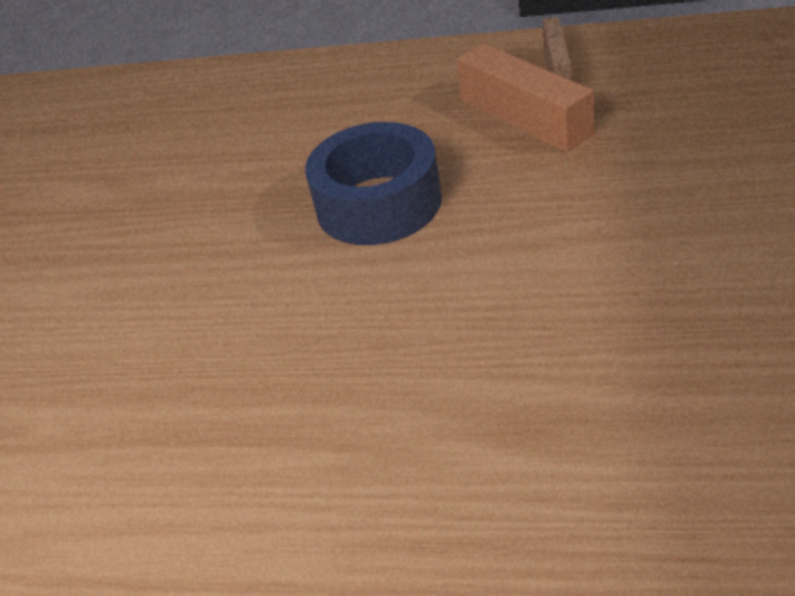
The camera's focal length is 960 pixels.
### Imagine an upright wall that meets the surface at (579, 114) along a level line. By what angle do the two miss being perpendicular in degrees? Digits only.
90

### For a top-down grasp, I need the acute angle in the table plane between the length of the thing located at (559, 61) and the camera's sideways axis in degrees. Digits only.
90

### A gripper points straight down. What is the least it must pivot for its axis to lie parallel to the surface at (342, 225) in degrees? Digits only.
0

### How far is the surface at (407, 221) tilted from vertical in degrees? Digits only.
0

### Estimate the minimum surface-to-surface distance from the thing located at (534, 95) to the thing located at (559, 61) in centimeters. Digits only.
2.0

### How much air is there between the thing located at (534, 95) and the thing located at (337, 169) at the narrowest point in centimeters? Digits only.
10.0

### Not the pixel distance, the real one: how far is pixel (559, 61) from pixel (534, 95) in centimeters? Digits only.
7.0

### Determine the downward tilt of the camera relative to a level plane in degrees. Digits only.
43

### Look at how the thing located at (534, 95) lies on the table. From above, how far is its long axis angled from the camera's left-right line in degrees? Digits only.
51

